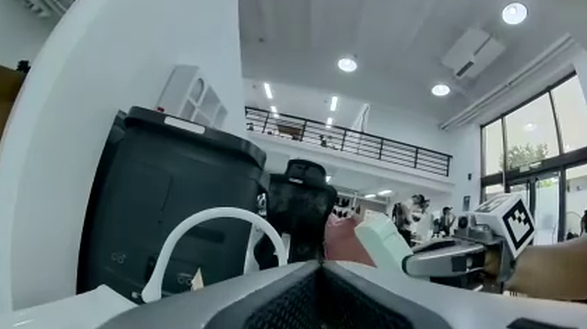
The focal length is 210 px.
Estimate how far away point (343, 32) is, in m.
5.57
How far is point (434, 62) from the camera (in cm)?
543.2
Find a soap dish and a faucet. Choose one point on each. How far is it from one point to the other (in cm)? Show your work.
Soap dish: pixel (380, 242), depth ≈ 26.0 cm
Faucet: pixel (209, 214), depth ≈ 29.8 cm
Offset in the image plane ≈ 24.8 cm
Depth offset = 29.8 − 26.0 = 3.8 cm
Straight-line distance = √(offset in the image plane² + depth offset²) = √(24.8² + 3.8²) = 25.1 cm
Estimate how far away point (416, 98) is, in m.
6.57
